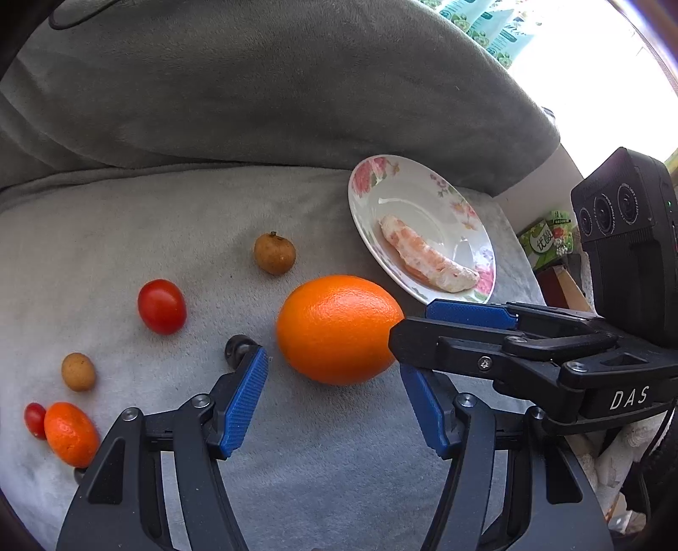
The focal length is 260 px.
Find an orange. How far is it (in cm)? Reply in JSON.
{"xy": [335, 322], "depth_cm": 12.6}
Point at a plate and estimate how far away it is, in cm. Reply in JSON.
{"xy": [384, 184], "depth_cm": 25.2}
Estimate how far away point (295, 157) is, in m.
0.230
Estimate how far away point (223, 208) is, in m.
0.191
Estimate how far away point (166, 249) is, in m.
0.159
